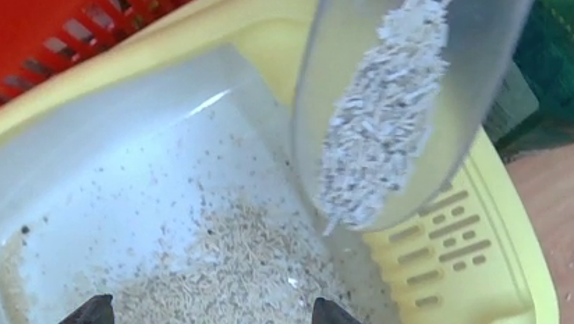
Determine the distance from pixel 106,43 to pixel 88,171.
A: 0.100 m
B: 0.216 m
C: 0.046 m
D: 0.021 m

A

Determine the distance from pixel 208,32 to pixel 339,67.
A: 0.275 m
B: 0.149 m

B

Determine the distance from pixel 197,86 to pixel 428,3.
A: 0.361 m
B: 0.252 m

B

